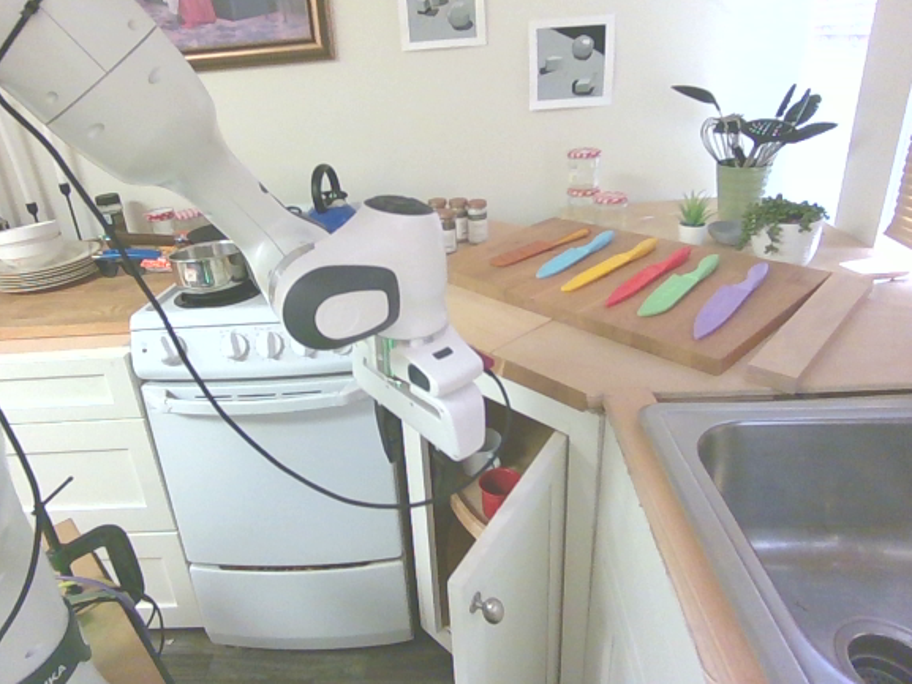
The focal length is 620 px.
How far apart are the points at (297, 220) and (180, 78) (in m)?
0.225
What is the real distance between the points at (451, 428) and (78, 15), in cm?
45.8
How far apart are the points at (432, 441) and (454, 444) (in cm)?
5.7
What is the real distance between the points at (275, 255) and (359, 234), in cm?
9.3
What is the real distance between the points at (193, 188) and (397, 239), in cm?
19.1
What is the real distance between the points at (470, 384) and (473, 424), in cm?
4.0
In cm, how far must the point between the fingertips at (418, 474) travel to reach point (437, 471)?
7.0
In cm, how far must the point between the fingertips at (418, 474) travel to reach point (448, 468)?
7.2
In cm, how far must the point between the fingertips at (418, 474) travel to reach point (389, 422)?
7.3
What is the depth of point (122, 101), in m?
0.419
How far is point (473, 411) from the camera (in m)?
0.626
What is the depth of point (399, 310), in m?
0.594
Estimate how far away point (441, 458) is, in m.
0.680
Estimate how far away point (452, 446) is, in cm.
63.5
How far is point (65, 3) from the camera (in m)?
0.392
